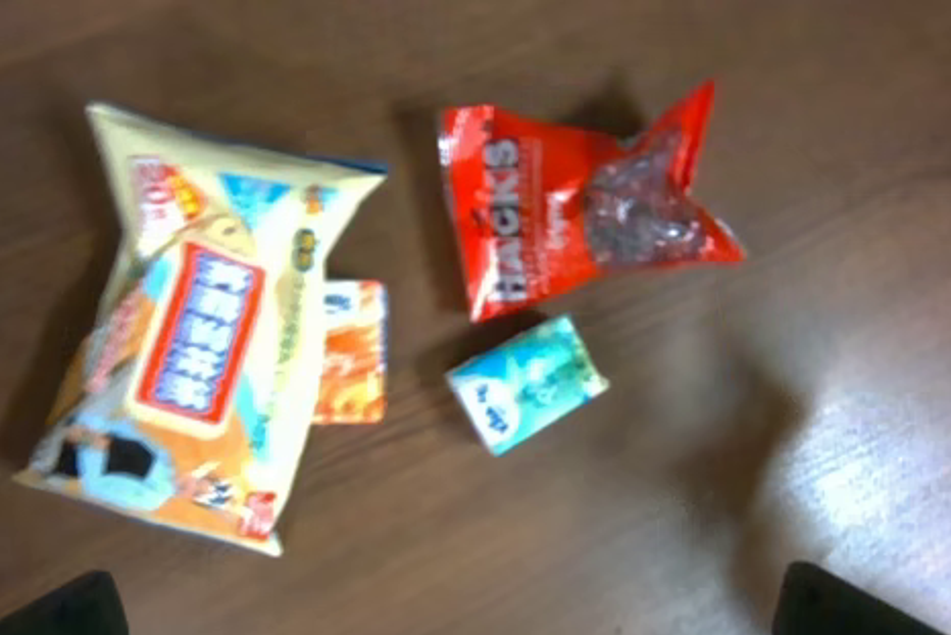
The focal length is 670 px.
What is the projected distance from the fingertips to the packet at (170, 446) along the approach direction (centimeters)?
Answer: 20.2 centimeters
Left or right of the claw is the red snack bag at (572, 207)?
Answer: right
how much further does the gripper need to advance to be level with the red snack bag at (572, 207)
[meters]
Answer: 0.278 meters
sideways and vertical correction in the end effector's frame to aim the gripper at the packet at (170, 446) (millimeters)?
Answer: left 138 millimeters, down 104 millimeters
